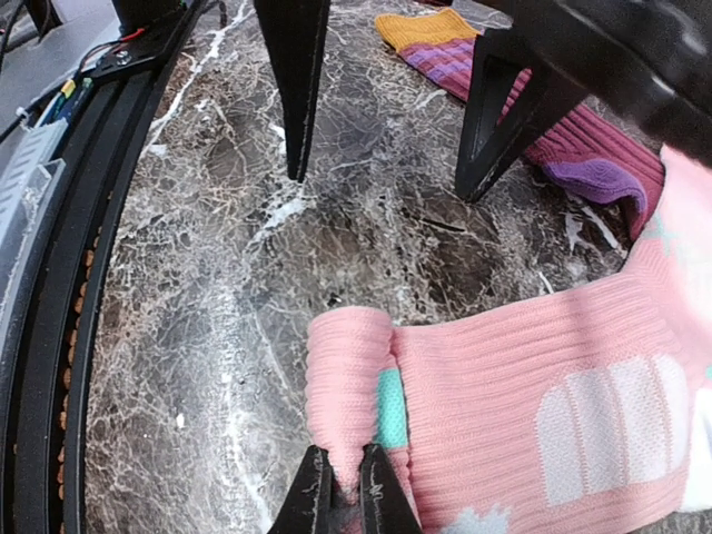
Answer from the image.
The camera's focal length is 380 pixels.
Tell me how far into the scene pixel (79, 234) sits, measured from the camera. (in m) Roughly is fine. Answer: About 0.16 metres
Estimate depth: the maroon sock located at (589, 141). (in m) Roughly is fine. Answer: About 0.16 metres
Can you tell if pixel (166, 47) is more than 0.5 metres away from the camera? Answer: No
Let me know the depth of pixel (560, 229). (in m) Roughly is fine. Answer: About 0.14 metres
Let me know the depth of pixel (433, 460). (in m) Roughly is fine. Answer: About 0.10 metres
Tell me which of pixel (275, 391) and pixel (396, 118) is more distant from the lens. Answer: Pixel (396, 118)
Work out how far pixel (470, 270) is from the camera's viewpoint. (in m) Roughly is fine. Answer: About 0.14 metres
